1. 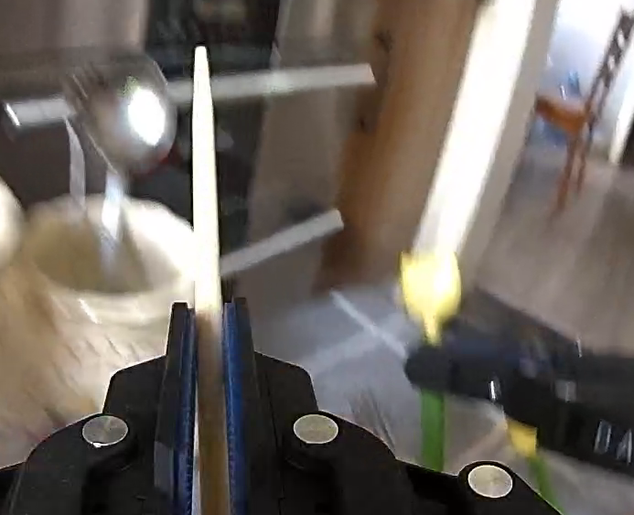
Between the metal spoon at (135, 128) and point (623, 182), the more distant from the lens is point (623, 182).
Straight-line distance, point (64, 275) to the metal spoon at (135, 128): 7.5cm.
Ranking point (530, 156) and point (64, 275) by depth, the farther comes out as point (530, 156).
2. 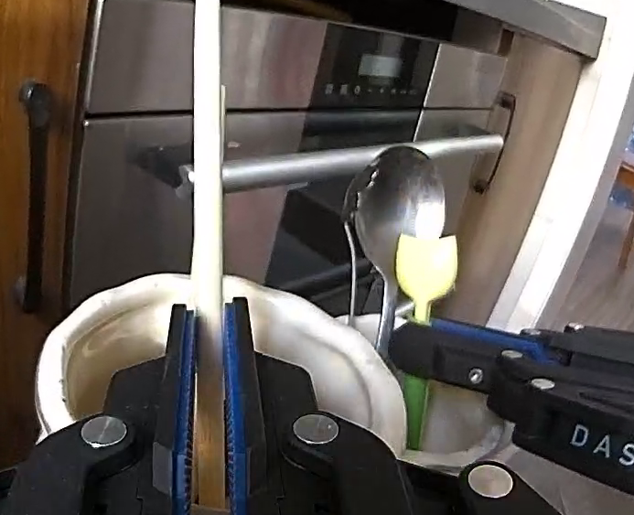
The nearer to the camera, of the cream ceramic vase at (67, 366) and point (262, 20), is the cream ceramic vase at (67, 366).
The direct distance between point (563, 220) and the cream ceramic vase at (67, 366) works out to 116.9cm.
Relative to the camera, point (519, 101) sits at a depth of 80.2cm.
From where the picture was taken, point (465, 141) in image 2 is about 61.7cm away.
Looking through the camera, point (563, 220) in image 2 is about 112.3cm away.
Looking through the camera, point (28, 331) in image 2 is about 35.0cm away.
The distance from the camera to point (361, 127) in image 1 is 84.9cm.
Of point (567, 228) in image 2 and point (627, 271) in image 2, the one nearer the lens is point (567, 228) in image 2.
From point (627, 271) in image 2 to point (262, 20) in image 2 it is 232.2cm.
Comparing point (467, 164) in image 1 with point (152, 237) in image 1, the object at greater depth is point (467, 164) in image 1.
